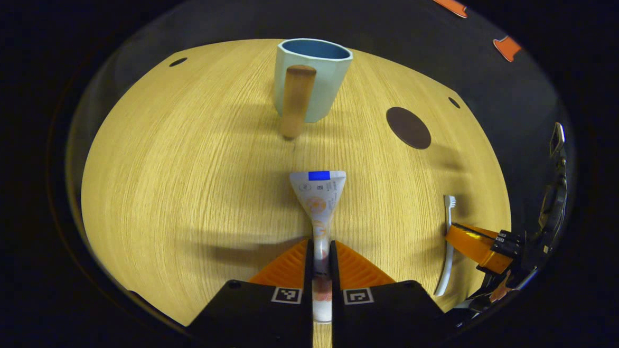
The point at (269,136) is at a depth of 19.5 centimetres.
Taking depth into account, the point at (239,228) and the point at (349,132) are 18.5 centimetres apart.
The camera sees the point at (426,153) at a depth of 22.3 centimetres.
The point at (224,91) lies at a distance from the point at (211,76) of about 8.6 centimetres.
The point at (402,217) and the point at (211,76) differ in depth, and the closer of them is the point at (402,217).
